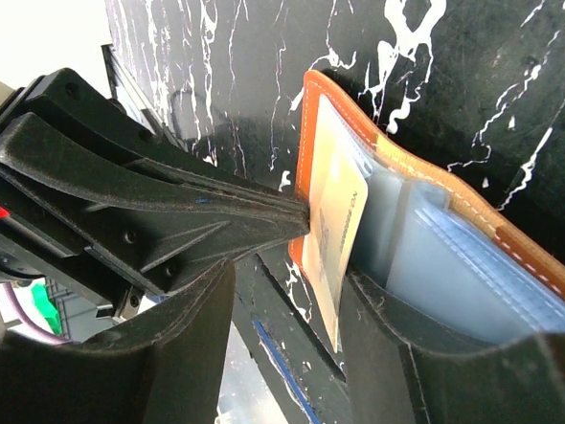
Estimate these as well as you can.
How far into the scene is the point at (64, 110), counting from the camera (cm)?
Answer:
14.6
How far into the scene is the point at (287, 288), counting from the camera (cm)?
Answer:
23.4
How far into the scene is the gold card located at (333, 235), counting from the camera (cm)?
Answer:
13.5
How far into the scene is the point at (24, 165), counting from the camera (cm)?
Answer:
12.5
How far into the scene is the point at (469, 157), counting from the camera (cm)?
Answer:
10.2
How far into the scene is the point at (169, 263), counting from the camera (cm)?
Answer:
18.5
